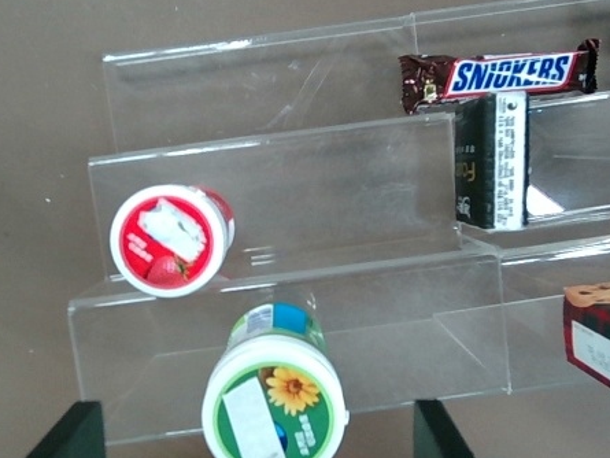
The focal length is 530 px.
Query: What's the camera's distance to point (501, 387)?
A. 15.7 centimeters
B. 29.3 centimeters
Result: B
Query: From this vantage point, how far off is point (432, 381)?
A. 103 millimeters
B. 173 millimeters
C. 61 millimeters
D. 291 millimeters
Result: D
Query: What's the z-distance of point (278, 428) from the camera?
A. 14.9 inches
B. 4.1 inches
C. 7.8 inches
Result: C
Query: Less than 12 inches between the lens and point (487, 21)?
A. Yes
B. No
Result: B
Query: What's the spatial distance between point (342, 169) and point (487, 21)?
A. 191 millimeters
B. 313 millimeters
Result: A
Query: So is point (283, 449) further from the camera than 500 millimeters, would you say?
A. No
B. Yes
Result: A
